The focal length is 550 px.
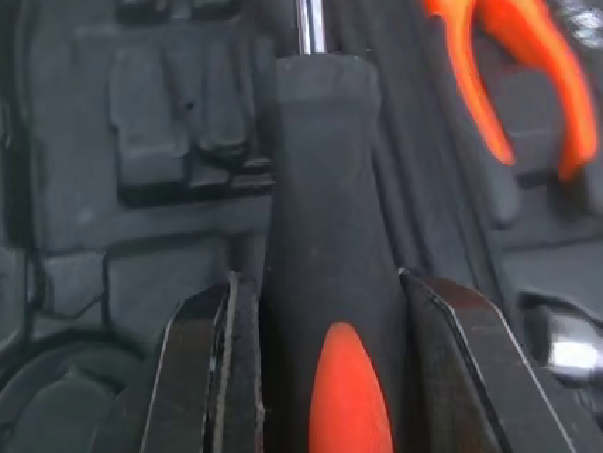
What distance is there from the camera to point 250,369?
0.071m

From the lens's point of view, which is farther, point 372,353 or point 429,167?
point 429,167

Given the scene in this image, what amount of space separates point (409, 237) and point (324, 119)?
0.083 metres

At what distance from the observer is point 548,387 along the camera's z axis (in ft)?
0.212

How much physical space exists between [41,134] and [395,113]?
0.116 metres

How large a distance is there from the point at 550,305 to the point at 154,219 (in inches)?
4.78

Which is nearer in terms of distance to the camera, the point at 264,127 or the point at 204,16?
the point at 264,127

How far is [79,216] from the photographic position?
17.0 cm

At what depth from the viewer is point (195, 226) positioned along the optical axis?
16.8cm

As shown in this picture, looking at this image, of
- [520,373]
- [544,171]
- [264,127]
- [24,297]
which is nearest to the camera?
[520,373]

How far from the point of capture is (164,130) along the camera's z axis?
0.567ft

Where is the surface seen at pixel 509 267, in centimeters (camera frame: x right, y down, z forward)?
(6.2, 1.2, 16.7)

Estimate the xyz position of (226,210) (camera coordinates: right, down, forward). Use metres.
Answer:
(-0.023, -0.005, 0.170)

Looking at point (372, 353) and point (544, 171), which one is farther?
point (544, 171)

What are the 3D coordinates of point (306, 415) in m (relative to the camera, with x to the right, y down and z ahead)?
(0.001, 0.024, 0.071)

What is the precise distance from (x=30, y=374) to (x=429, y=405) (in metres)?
0.117

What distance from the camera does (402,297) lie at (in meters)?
0.084

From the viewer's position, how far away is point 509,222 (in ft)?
0.564

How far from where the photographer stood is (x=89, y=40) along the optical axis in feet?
0.644

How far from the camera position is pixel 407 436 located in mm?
73

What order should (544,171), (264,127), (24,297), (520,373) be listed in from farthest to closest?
(544,171), (24,297), (264,127), (520,373)

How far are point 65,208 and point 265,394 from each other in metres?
0.120
